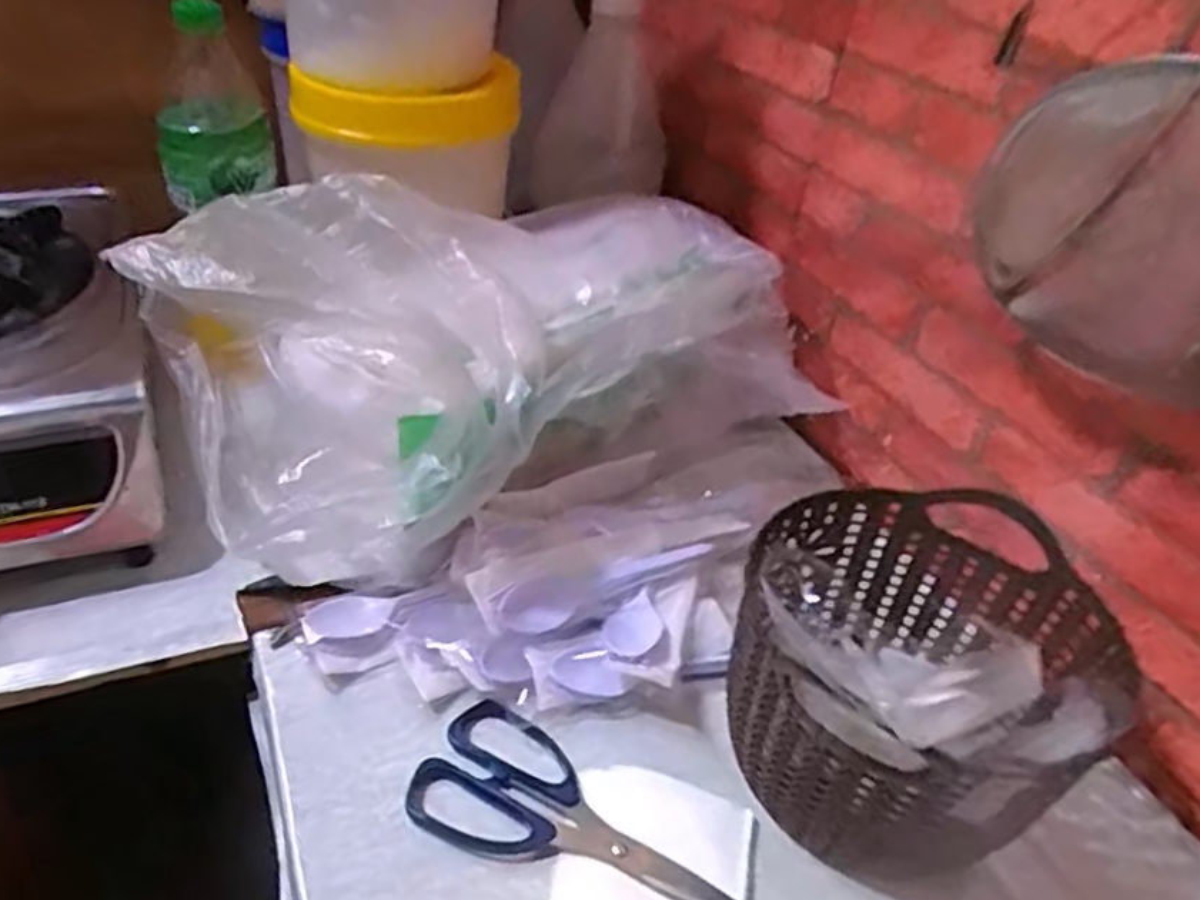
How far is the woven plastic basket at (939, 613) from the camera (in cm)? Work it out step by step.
Endpoints: (726, 684), (1141, 684)
Actual size ≈ 20.0 cm
Apparent size = 1141 − 726 = 415 px
Focal length ≈ 870 px
Distance from the camera = focal length × actual size ÷ apparent size = 870 × 20.0 ÷ 415 = 41.9 cm
